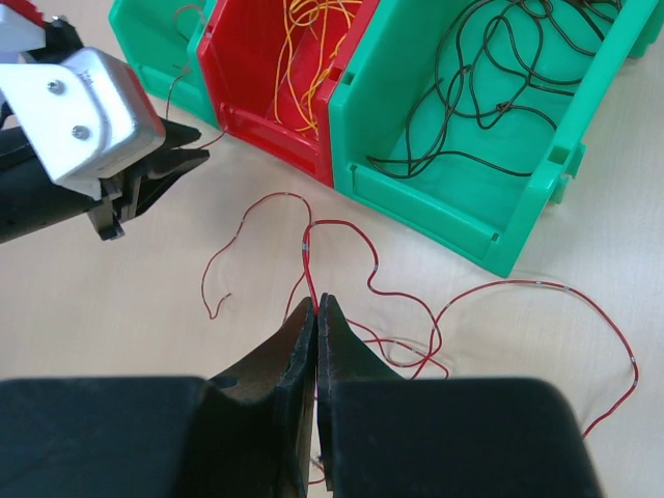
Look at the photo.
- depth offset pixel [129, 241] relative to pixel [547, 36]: 15.8 centimeters
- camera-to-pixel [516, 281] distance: 24.3 centimeters
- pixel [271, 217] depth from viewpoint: 33.2 centimeters
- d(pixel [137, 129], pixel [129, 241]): 27.9 centimeters
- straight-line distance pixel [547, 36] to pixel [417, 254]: 15.7 centimeters
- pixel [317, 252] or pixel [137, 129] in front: Pixel [137, 129]
